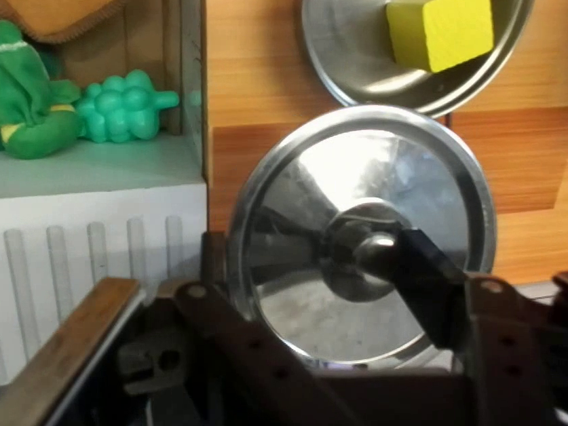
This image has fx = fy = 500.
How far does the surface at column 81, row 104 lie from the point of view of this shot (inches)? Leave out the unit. 10.7
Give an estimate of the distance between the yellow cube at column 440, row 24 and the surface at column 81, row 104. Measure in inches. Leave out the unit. 7.5
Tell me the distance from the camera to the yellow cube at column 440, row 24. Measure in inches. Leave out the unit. 7.9
